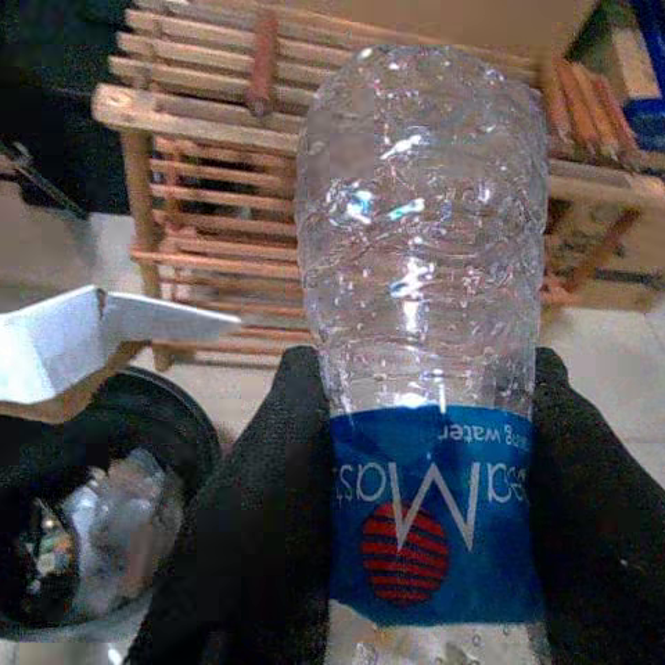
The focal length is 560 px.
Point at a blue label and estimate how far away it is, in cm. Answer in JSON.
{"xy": [431, 502], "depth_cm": 6.6}
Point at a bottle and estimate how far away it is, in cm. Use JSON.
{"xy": [421, 158], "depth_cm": 8.3}
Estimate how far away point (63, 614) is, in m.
0.61
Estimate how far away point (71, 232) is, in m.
0.95
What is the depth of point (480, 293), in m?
0.08
